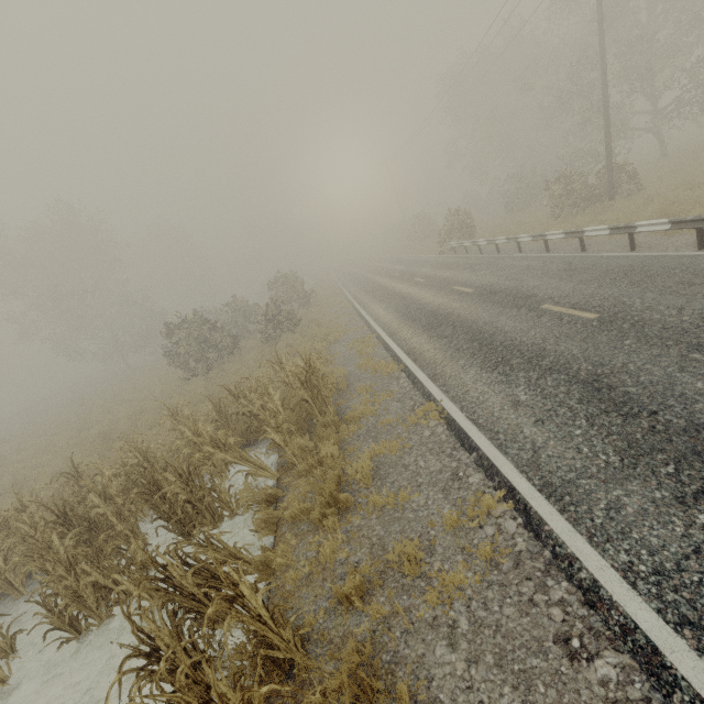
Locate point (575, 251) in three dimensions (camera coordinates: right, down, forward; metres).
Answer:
(8.40, -3.78, 13.21)

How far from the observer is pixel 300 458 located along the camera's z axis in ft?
22.4

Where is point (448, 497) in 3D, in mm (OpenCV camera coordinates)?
(1323, 2004, 4840)

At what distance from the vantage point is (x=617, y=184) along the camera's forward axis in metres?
18.3

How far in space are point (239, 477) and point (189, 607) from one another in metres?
3.75

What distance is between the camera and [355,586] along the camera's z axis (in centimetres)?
398

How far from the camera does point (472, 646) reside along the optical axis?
3166 mm

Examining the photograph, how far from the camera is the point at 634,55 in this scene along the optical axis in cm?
2011

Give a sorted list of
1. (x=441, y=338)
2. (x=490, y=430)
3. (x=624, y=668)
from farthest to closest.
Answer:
(x=441, y=338) > (x=490, y=430) > (x=624, y=668)

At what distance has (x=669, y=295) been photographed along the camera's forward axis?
22.7 ft

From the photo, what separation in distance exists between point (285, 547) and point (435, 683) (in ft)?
9.19

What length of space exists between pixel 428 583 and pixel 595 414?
317 centimetres

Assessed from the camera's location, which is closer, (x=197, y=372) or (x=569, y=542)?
(x=569, y=542)

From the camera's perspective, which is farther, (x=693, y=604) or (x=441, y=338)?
(x=441, y=338)

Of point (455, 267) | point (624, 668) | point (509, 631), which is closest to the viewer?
point (624, 668)

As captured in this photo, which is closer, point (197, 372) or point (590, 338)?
point (590, 338)

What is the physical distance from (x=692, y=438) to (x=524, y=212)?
28424 millimetres

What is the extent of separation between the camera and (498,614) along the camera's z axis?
10.9 ft

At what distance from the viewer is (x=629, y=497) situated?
361 centimetres

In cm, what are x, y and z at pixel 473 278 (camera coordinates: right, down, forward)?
(502, -302, 1455)

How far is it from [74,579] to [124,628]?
1.22 m

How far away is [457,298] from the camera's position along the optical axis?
12.8m
